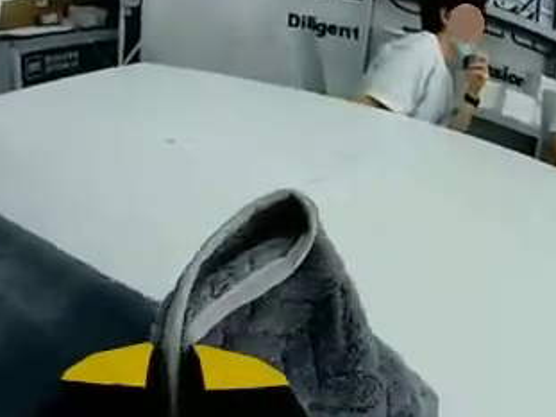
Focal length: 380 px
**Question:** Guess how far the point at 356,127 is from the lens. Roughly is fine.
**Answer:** Around 0.8 m.

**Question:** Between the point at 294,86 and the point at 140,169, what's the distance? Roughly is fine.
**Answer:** 2.3 m

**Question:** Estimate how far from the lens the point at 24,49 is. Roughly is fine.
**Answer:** Close to 1.7 m.

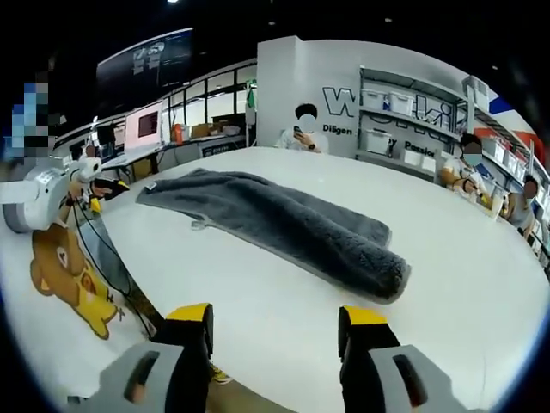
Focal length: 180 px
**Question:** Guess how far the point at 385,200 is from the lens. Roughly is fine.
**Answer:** Around 0.5 m.

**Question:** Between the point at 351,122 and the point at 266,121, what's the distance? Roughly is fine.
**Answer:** 1.3 m

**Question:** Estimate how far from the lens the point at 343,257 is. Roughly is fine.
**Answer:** Close to 0.2 m.

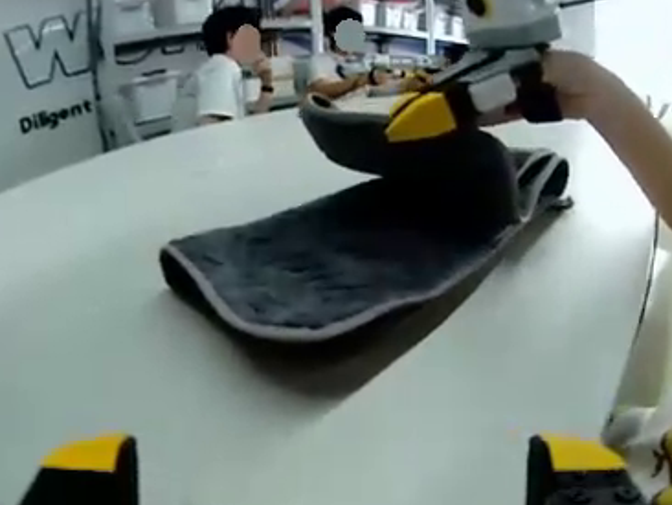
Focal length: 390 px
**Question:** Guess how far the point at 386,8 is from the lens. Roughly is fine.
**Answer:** Around 3.0 m.

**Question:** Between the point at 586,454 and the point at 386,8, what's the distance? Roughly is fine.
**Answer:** 3.8 m

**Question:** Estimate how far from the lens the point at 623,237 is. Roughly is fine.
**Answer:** Close to 0.3 m.

